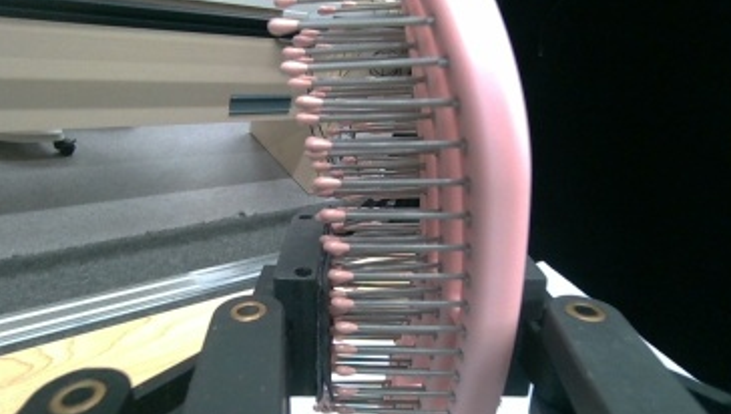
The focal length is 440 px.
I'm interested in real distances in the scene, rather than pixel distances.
The spot at (472, 157) and the spot at (470, 252) are 0.015 metres apart.
From the lens, the spot at (472, 157) is about 0.068 metres away.
The estimated depth of the spot at (268, 51) from the camera is 1.316 metres.
